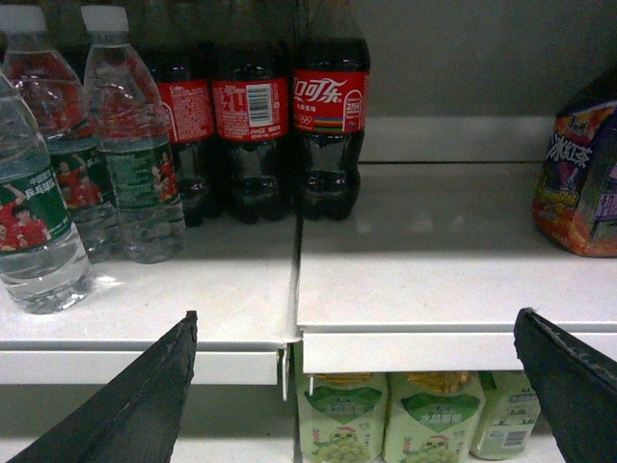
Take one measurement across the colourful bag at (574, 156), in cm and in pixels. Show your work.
Actual span ≈ 15.6 cm
Edge pixels: (574, 95), (574, 254)
Span in pixels = 254 − 95 = 159 px
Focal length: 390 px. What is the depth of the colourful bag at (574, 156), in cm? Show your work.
Depth = focal length × actual span / span in pixels = 390 × 15.6 / 159 = 38.3 cm
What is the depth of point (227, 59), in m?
0.37
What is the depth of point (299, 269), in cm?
36.7
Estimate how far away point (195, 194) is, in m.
0.43
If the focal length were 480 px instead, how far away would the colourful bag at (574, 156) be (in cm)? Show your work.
Depth = focal length × actual span / span in pixels = 480 × 15.6 / 159 = 47.1 cm
